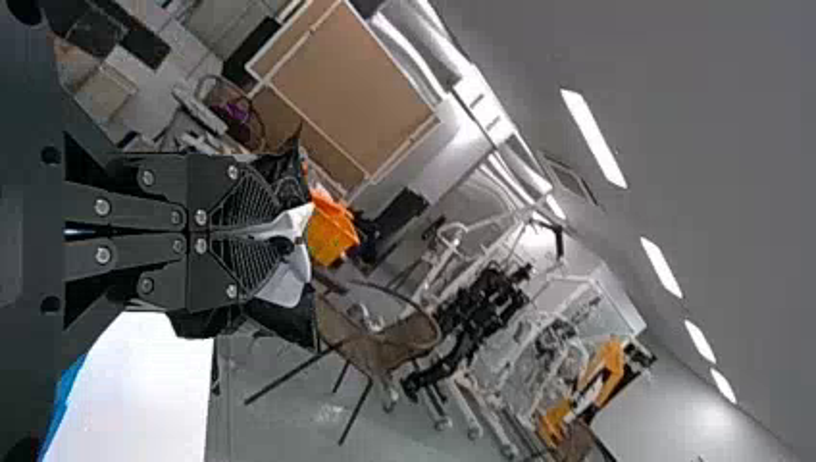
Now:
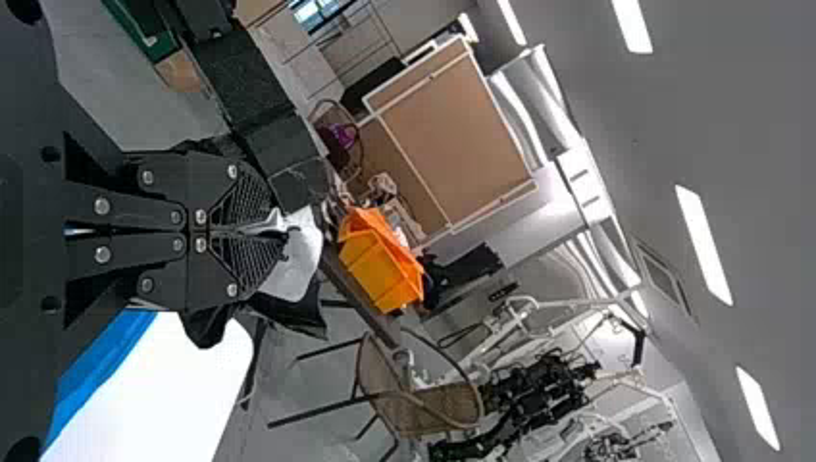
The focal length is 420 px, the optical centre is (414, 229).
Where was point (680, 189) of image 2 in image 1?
[564, 92]
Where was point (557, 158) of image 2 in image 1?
[453, 89]
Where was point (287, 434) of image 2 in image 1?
[265, 404]
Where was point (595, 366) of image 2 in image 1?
[527, 268]
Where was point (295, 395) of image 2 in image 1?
[263, 370]
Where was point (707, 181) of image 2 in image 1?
[585, 76]
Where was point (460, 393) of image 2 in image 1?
[418, 322]
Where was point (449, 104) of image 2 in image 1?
[336, 56]
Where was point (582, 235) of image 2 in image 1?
[492, 157]
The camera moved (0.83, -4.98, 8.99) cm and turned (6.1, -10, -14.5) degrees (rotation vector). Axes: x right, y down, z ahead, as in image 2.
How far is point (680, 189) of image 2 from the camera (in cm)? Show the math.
Same point in image 1: (564, 92)
Lens distortion: small
Without the rotation = (564, 92) rotated by (-6.1, 10, 14.5) degrees = (674, 183)
Shift in x = 674 - 680 = -6 px, too small to triangulate
Depth by eye ≈ 340.5 cm
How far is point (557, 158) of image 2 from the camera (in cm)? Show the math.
Same point in image 1: (453, 89)
Lens distortion: small
Without the rotation = (453, 89) rotated by (-6.1, 10, 14.5) degrees = (555, 156)
Shift in x = 555 - 557 = -2 px, too small to triangulate
Depth by eye ≈ 431.3 cm
